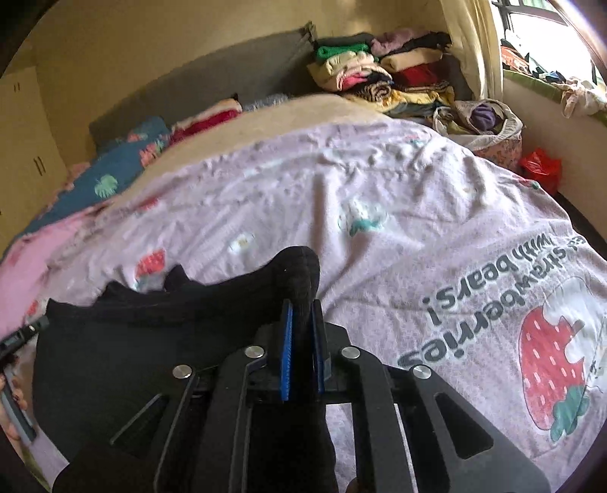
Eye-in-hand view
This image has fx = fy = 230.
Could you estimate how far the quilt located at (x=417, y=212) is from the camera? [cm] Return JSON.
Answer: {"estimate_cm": 22.6}
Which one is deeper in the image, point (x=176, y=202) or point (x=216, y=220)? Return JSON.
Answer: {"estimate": "point (x=176, y=202)"}
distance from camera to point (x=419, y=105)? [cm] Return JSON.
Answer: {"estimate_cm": 108.5}
